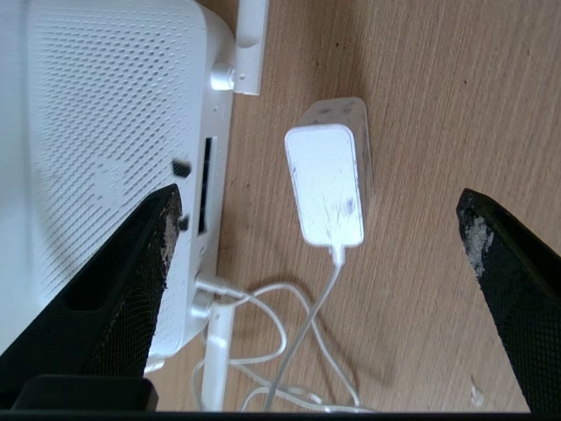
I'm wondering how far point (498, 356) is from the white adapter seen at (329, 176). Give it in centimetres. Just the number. 15.1
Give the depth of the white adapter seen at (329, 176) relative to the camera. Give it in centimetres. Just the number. 15.2
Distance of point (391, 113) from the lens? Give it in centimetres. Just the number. 21.8
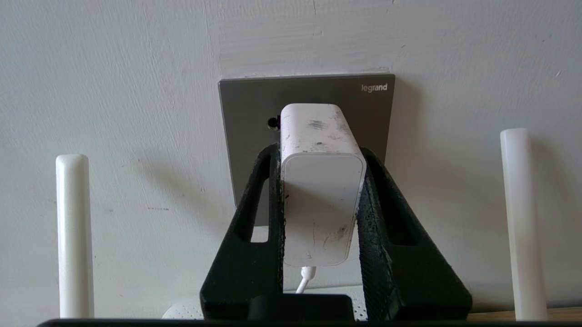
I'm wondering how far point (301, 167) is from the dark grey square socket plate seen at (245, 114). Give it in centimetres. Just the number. 6.4
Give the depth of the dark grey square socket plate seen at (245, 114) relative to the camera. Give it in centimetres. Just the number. 15.2
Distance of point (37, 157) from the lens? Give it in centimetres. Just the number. 16.6
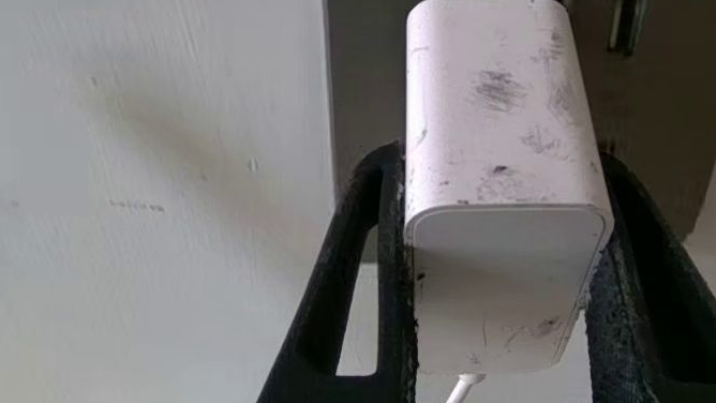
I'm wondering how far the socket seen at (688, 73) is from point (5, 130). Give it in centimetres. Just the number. 15.3
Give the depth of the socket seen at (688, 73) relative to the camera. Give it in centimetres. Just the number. 14.0
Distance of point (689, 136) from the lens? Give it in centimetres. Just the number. 14.7
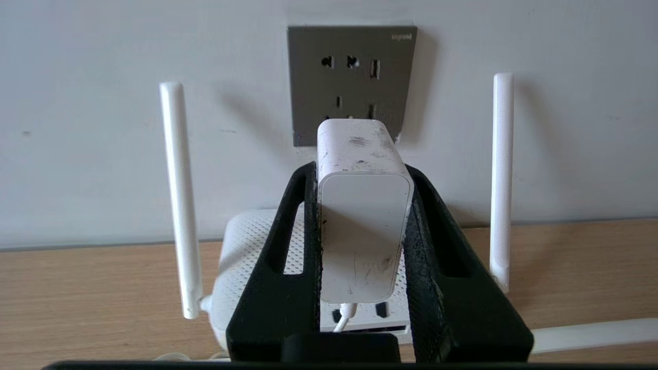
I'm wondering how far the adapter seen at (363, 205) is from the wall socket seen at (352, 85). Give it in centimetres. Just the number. 15.8
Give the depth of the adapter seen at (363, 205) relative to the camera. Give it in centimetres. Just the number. 10.5
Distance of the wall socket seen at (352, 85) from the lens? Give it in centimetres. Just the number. 24.1
